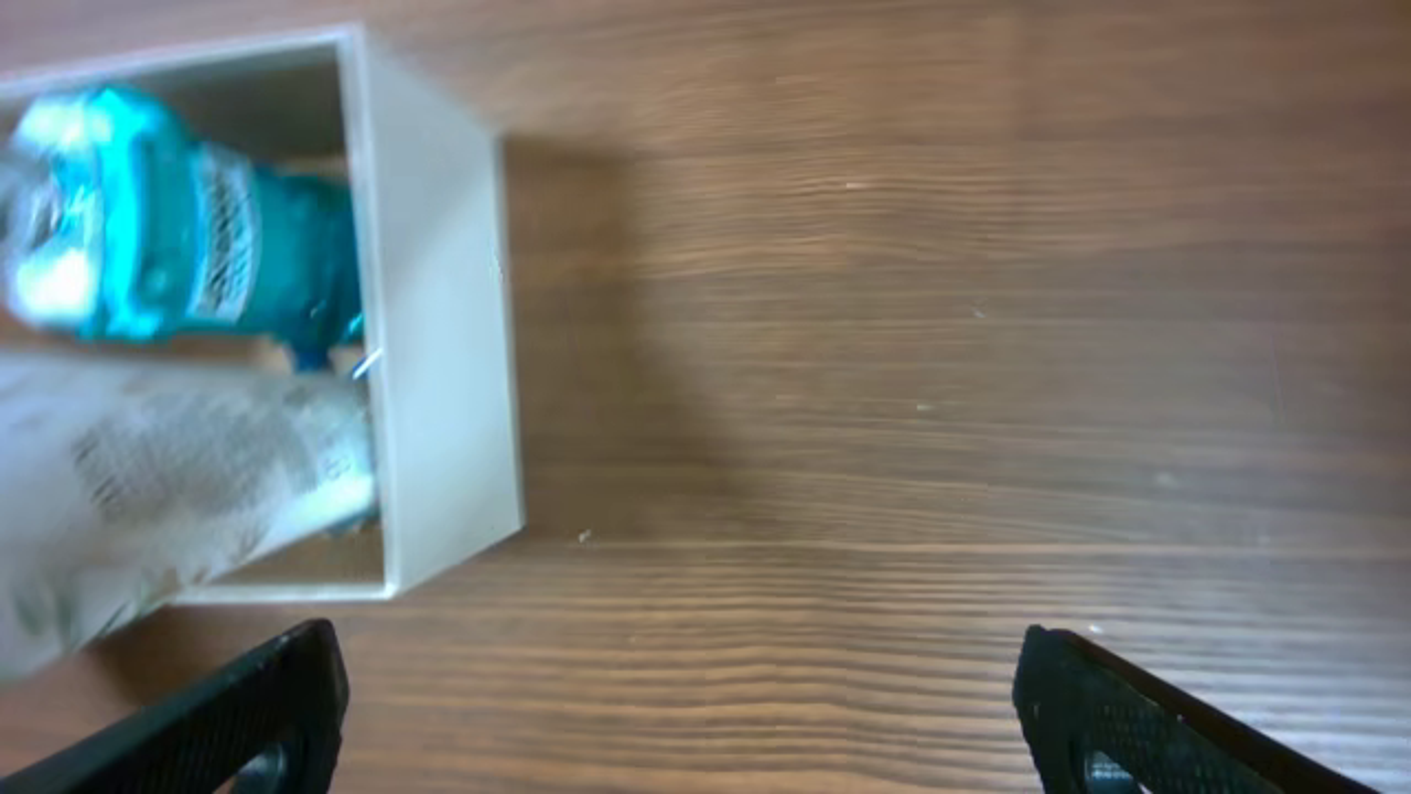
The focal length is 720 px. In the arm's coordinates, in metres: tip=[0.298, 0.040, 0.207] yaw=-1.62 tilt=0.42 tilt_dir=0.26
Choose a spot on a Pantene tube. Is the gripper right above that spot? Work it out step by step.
Pantene tube: pixel (179, 466)
Spot straight below the gripper: (771, 462)
Gap right in the image ≈ -0.144 m
Gap up in the image ≈ 0.014 m
Image right, in the arm's axes = (cos(yaw), sin(yaw)) = (cos(-1.62), sin(-1.62)) = (-0.049, -0.999)
Image up, in the arm's axes = (-sin(yaw), cos(yaw)) = (0.999, -0.049)
Move = gap right × image right + gap up × image up = -0.144 × (-0.049, -0.999) + 0.014 × (0.999, -0.049) = (0.021, 0.143) m
Target = tip + move = (0.298, 0.040) + (0.021, 0.143) = (0.319, 0.183) m
Distance to move = √(0.021² + 0.143²) = 0.145 m
Lined up (within 0.02 m)? 0.145 ≥ 0.02, so no
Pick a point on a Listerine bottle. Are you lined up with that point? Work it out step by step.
Listerine bottle: pixel (168, 241)
Spot straight below the gripper: (771, 462)
Gap right in the image ≈ -0.188 m
Gap up in the image ≈ 0.081 m
Image right, in the arm's axes = (cos(yaw), sin(yaw)) = (cos(-1.62), sin(-1.62)) = (-0.049, -0.999)
Image up, in the arm's axes = (-sin(yaw), cos(yaw)) = (0.999, -0.049)
Move = gap right × image right + gap up × image up = -0.188 × (-0.049, -0.999) + 0.081 × (0.999, -0.049) = (0.090, 0.184) m
Target = tip + move = (0.298, 0.040) + (0.090, 0.184) = (0.388, 0.224) m
Distance to move = √(0.090² + 0.184²) = 0.205 m
Lined up (within 0.02 m)? 0.205 ≥ 0.02, so no
